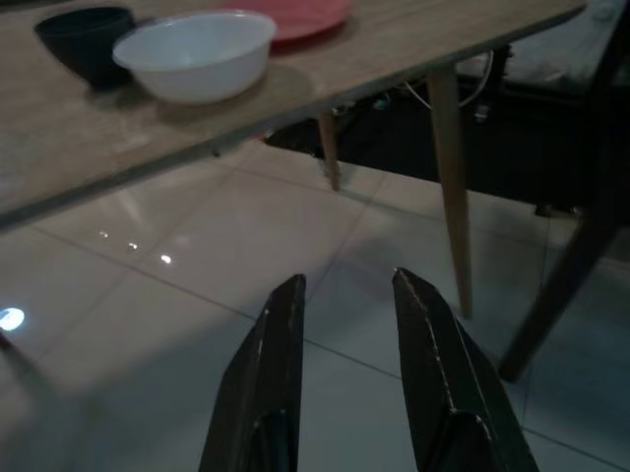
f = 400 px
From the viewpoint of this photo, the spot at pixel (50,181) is 31.3 centimetres away.
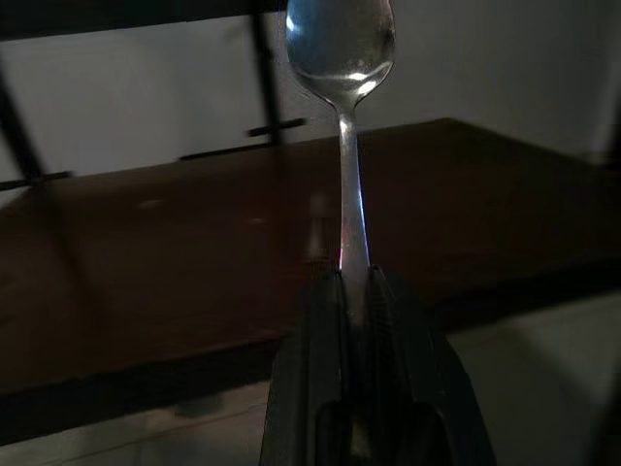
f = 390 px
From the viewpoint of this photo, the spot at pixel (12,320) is 35.1 centimetres away.
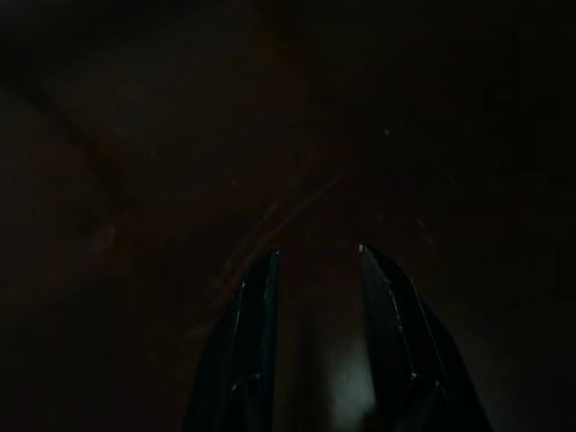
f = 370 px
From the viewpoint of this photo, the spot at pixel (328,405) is 13.2 centimetres away.
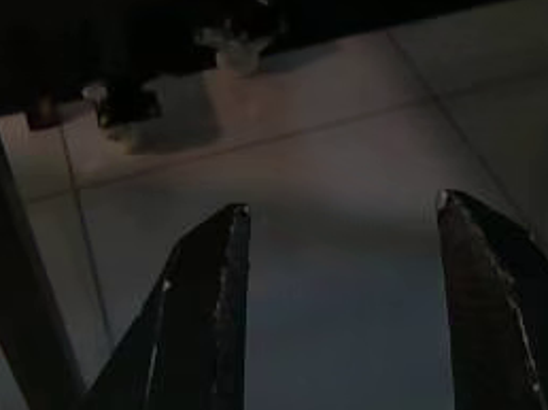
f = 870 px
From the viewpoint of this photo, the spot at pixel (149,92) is 114.7 centimetres away.
